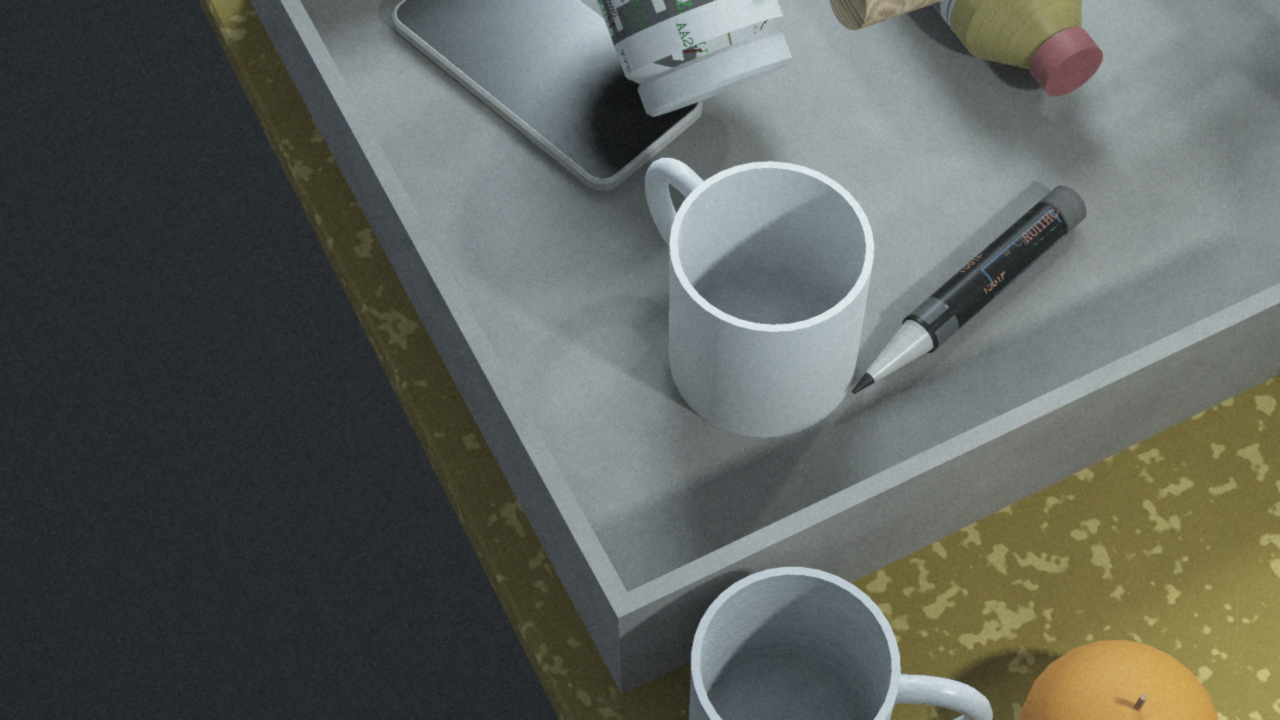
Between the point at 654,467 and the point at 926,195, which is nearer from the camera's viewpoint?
the point at 654,467

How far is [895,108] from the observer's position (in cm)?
91.2

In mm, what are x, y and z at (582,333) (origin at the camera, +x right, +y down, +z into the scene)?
(-25, -11, 853)

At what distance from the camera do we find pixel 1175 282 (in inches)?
33.98

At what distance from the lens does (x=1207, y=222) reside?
2.883 feet

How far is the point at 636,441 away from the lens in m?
0.83

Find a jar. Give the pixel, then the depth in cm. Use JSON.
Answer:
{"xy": [694, 46], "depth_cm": 83.6}

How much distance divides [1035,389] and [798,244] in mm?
117

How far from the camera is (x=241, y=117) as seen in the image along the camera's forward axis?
6.733 feet

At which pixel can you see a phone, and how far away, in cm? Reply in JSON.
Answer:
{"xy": [547, 79], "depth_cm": 91.2}

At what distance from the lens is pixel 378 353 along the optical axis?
2.867ft

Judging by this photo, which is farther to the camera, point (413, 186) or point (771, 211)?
point (413, 186)

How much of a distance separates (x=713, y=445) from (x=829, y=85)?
0.645ft

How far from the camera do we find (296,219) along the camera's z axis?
1987 mm

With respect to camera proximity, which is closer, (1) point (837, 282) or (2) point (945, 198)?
(1) point (837, 282)

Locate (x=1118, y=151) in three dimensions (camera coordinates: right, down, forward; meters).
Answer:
(0.216, -0.094, 0.899)

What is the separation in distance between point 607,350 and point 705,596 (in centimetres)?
15.3

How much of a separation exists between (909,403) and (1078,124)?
16.9 cm

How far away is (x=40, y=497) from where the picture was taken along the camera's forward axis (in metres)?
1.83
